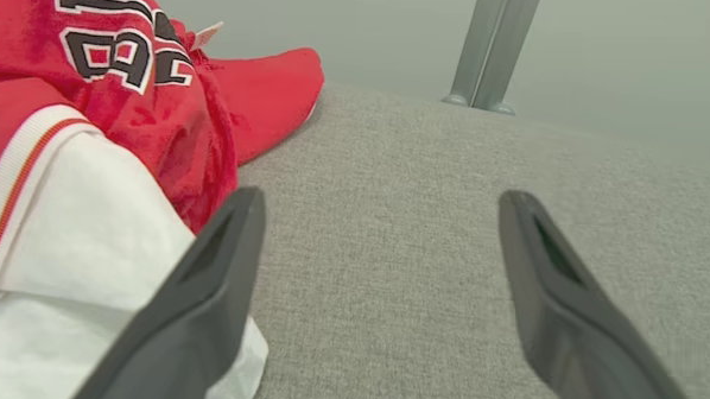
Prompt: am i right that the spot at [517, 109] is further from camera than the spot at [331, 329]
(1) Yes
(2) No
Response: (1)

Prompt: What's the depth of the spot at [165, 240] in this frame?
(1) 20 cm
(2) 32 cm
Response: (1)

Prompt: What distance is there between the spot at [165, 240] and the spot at [331, 329]?
(1) 4 cm
(2) 8 cm
Response: (2)

Prompt: Please estimate how far the spot at [557, 360] lies from the spot at [295, 283].
(1) 36 cm
(2) 67 cm
(3) 10 cm
(4) 19 cm
Response: (4)

Prompt: Please report the distance between the lens and the spot at [557, 360].
(1) 13 cm
(2) 8 cm
(3) 21 cm
(4) 34 cm
Response: (2)

Prompt: Give the depth of the spot at [448, 265] relative to the camera.
(1) 52 cm
(2) 29 cm
Response: (2)

Prompt: The spot at [295, 283] and the spot at [118, 245]: which is further from the camera?
(1) the spot at [118, 245]
(2) the spot at [295, 283]
Response: (2)

